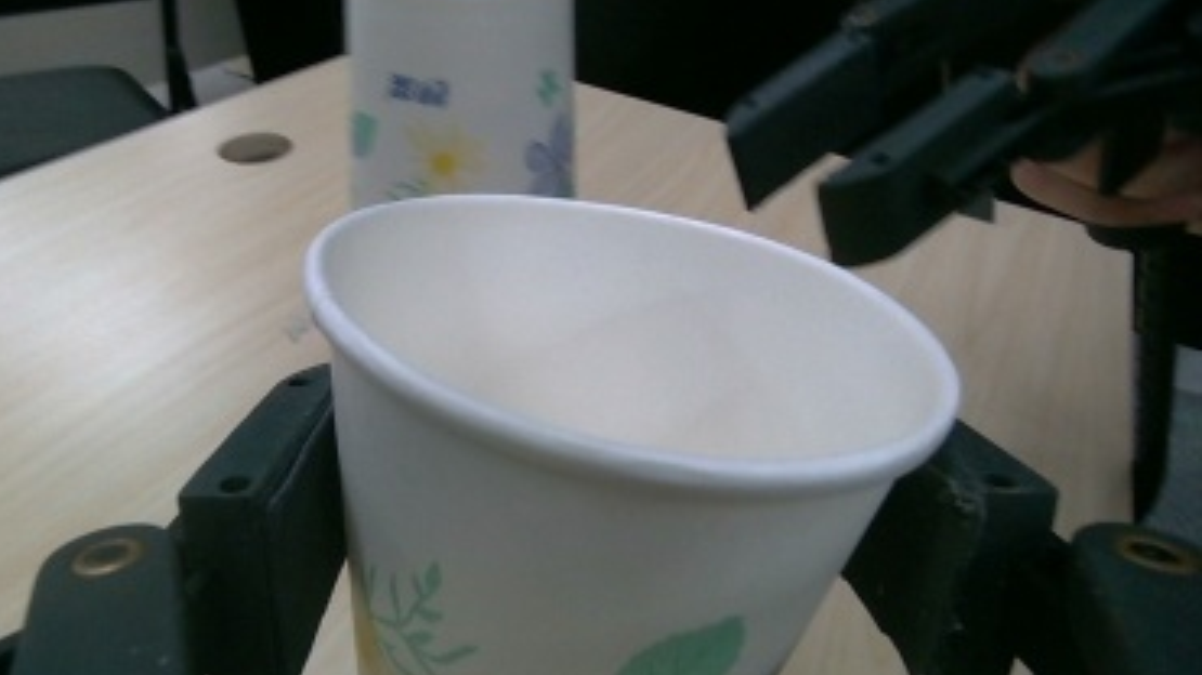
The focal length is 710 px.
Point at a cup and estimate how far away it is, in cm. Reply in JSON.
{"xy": [459, 34], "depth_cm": 15.2}
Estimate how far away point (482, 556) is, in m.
0.058
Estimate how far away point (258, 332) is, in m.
0.338
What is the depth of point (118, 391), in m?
0.305
